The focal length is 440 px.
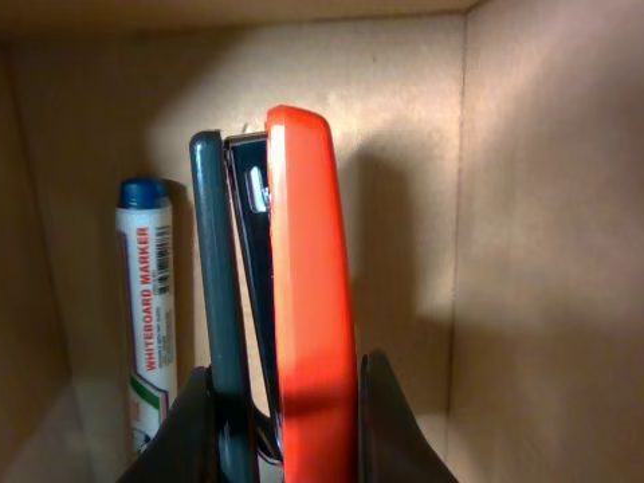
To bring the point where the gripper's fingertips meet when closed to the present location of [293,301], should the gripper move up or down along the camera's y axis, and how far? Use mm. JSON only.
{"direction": "up", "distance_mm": 25}

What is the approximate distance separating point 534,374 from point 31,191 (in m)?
0.146

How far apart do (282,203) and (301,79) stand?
7.0 centimetres

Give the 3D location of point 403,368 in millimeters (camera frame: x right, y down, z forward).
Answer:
(27, 43, 151)

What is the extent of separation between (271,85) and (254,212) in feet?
0.203

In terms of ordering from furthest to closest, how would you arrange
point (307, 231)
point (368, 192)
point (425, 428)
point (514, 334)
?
point (425, 428) > point (368, 192) > point (514, 334) > point (307, 231)

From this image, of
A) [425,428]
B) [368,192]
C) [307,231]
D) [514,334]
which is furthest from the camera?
[425,428]

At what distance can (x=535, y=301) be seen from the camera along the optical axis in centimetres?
10.1

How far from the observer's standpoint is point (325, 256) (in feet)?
0.223

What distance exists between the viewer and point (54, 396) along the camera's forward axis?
13.5 centimetres

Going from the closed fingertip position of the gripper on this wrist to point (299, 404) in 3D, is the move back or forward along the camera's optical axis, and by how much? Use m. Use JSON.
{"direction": "back", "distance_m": 0.030}

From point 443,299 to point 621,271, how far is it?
7.1 cm

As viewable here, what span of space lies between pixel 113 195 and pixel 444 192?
10.1 centimetres

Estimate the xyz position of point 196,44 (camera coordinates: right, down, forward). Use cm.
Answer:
(-3.5, -5.5, 11.9)

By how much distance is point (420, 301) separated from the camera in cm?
14.5

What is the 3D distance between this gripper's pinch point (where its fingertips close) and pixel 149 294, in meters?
0.054

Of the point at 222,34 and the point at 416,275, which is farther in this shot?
the point at 416,275

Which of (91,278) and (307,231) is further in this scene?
(91,278)

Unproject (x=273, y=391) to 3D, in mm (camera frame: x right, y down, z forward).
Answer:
(-9, 27, 78)

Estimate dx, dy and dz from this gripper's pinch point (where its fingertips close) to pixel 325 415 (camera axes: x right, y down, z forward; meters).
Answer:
(0.009, -0.007, -0.027)

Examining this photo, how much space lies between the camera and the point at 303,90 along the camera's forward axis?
0.410 ft

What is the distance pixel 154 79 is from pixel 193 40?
0.052 feet

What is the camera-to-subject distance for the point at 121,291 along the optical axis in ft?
0.409

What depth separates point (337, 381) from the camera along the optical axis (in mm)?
67

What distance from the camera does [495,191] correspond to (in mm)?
115

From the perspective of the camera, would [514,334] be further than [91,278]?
No

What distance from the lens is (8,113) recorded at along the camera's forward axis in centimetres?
11.6
